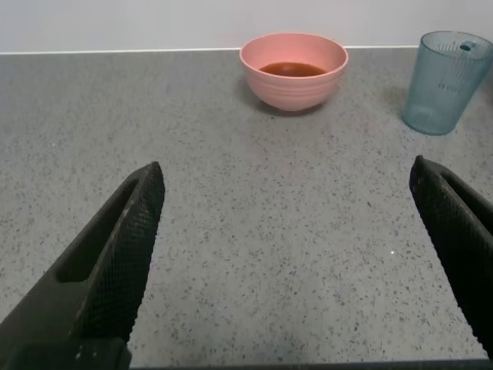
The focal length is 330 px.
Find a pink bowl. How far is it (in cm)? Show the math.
Pixel: (291, 93)
Edge pixels: (245, 71), (342, 71)
Span in pixels = 342 - 245 = 97 px
True span ≈ 12.3 cm
Distance = focal length * true span / span in pixels = 330 * 12.3 / 97 = 41.8 cm
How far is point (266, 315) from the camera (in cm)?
27.0
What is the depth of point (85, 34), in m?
0.62
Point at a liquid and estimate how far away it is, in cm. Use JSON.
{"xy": [286, 68], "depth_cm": 51.5}
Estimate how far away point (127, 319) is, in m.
0.09
